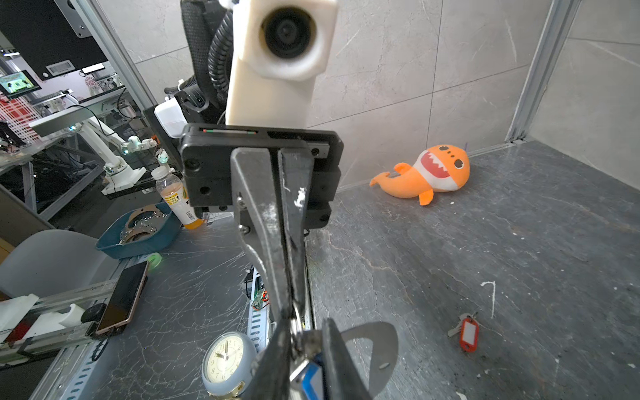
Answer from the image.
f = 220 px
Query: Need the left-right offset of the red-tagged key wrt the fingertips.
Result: right 26.5 centimeters
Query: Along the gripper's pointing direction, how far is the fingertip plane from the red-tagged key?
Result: 16.7 centimeters
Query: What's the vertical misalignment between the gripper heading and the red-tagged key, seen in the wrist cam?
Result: down 24.5 centimeters
